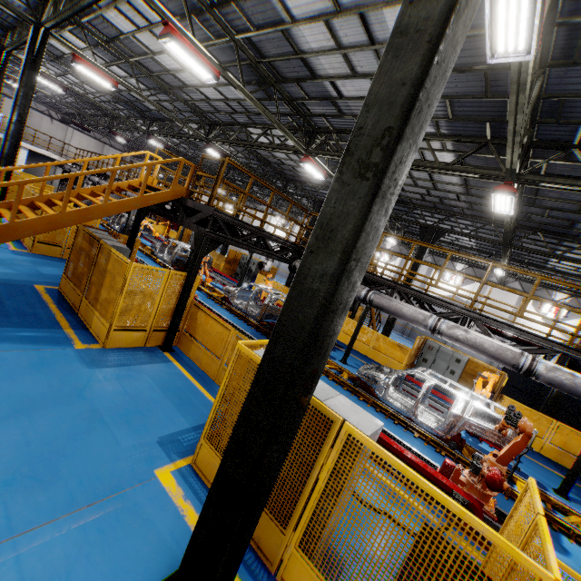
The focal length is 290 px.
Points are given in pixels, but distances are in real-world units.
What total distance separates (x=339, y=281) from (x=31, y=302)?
9315mm

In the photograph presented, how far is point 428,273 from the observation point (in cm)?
3038

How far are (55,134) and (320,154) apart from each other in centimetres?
3887

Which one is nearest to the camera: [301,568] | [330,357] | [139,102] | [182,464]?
[301,568]

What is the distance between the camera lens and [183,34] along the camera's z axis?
7629 mm

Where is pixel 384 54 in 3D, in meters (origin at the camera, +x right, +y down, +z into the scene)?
(0.74, -1.85, 2.28)

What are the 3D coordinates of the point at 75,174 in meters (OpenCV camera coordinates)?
(-4.87, -2.63, 6.59)

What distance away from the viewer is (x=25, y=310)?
24.4 feet

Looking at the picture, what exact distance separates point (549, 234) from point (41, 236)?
22.2 meters

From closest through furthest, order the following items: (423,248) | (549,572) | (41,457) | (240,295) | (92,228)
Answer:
(549,572)
(41,457)
(92,228)
(240,295)
(423,248)

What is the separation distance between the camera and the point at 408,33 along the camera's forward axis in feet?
7.17

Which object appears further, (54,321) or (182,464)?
(54,321)

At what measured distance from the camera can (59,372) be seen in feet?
18.7

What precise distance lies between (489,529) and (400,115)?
3.53 meters

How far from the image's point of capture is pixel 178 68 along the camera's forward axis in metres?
12.1

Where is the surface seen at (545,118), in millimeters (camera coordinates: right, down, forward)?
(6263, -4231, 7145)

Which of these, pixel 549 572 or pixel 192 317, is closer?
pixel 549 572

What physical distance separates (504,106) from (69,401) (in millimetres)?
11548

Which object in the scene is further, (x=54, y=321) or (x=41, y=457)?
(x=54, y=321)

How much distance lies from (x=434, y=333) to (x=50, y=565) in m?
7.87

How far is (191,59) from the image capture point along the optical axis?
7891mm

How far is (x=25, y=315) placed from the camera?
720 centimetres

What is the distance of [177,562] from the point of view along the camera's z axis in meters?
3.42
